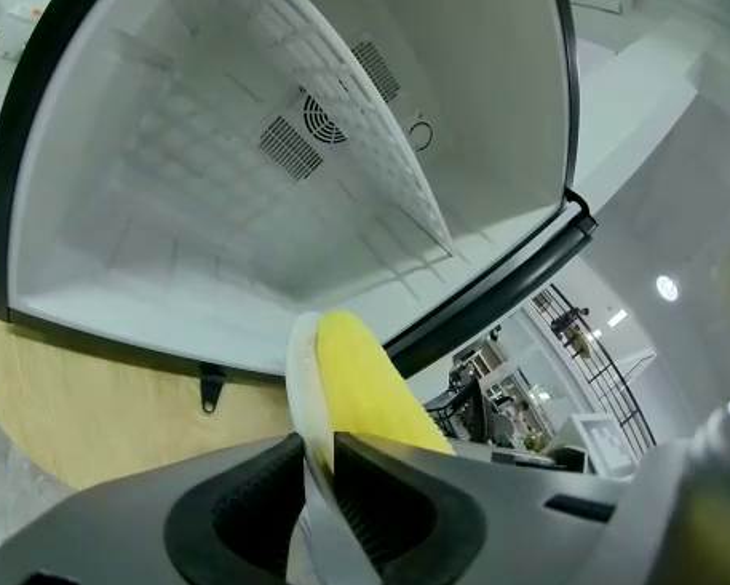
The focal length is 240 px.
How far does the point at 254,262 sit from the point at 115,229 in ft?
0.726

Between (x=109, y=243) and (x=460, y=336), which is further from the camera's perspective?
(x=460, y=336)

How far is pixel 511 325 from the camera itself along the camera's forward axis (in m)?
5.192

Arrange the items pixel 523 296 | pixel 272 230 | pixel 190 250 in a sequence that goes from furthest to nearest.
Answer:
pixel 272 230, pixel 523 296, pixel 190 250

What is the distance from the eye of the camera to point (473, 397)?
1537mm

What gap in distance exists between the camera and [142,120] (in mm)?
169

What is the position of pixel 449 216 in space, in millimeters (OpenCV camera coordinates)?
(124, -110, 347)

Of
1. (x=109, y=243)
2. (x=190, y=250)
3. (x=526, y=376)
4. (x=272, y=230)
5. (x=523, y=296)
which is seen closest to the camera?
(x=109, y=243)

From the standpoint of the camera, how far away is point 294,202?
0.348 metres

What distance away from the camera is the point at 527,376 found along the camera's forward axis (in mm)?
4671

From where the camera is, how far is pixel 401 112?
1.057ft

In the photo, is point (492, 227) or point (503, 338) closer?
point (492, 227)

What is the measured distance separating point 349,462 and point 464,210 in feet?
1.141

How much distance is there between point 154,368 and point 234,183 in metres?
0.253

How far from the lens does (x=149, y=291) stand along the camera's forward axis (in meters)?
0.172

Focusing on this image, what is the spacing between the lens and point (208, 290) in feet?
0.816

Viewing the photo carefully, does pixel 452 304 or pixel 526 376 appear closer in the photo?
pixel 452 304

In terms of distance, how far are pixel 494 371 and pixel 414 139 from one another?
18.667ft

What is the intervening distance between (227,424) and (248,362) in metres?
0.076

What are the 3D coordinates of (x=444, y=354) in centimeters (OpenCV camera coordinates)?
(11.1, 8.2, 32.3)

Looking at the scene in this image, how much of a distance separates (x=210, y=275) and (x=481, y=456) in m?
0.331

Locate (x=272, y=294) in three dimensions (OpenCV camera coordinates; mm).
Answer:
(-149, 2, 370)

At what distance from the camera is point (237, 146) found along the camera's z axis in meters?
0.254
